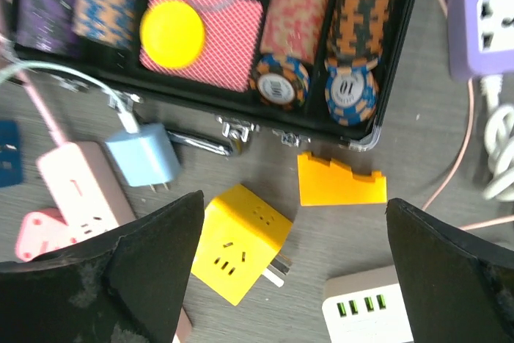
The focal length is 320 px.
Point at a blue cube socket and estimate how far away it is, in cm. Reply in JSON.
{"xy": [141, 150], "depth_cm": 24.5}
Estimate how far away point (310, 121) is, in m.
0.222
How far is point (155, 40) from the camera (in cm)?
24.0
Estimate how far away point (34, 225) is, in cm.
29.0
